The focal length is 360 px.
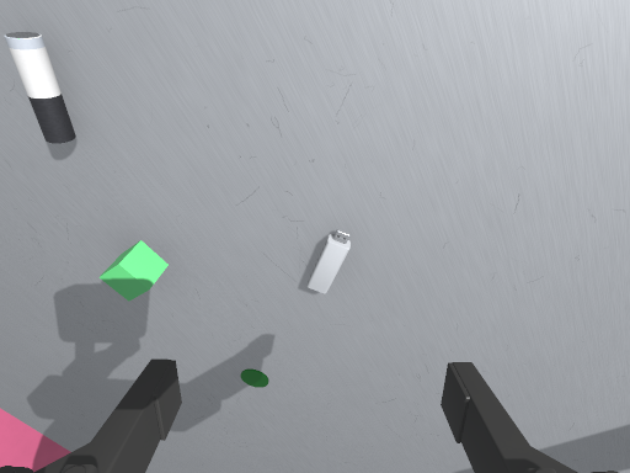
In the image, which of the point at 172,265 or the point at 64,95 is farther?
the point at 172,265

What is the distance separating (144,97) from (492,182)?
176mm

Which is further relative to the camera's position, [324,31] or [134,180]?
[134,180]

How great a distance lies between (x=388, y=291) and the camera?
0.748 ft

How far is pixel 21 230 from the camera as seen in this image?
26.0 cm

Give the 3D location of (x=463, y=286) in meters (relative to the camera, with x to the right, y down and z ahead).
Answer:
(0.088, 0.030, 0.214)

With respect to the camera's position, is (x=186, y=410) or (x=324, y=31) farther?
(x=186, y=410)

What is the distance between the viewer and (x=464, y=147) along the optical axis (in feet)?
0.542

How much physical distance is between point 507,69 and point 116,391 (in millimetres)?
450

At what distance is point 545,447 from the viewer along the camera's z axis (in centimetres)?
30.0

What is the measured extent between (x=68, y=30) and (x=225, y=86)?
0.253 feet

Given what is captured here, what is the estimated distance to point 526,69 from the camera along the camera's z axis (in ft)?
0.468

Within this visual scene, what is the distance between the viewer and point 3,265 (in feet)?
0.952

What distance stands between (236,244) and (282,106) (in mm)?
95

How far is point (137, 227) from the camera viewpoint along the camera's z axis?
0.236 meters

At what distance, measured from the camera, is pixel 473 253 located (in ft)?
0.652

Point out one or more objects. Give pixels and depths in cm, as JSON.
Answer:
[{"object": "plug", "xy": [329, 261], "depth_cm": 21.1}, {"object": "battery", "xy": [41, 85], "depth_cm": 17.3}, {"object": "block", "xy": [134, 271], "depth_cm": 22.9}, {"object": "coin", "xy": [255, 378], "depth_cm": 31.8}]

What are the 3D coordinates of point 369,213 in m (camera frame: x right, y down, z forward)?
(0.030, -0.012, 0.196)
